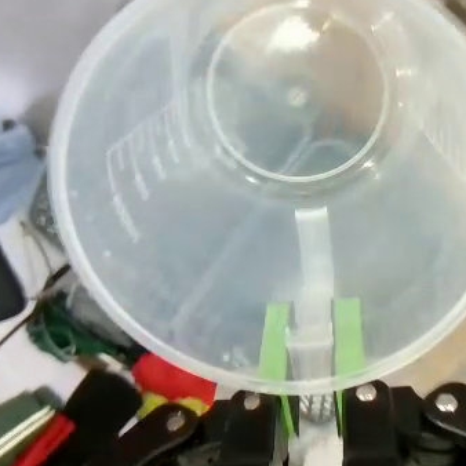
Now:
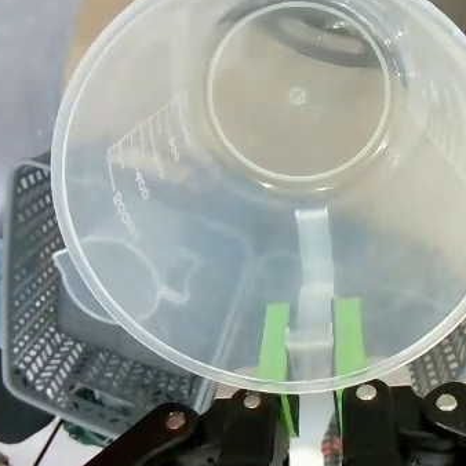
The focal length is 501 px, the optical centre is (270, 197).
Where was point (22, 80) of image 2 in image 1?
out of view
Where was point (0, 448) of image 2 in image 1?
out of view
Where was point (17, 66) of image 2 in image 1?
out of view
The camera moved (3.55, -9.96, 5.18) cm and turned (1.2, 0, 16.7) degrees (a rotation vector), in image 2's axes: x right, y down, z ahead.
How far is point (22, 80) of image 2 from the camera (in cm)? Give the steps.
Match in image 1: out of view, so can't triangulate
Estimated depth ≈ 145.2 cm
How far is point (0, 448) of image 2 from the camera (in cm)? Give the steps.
Match in image 1: out of view, so can't triangulate
Estimated depth ≈ 222.3 cm
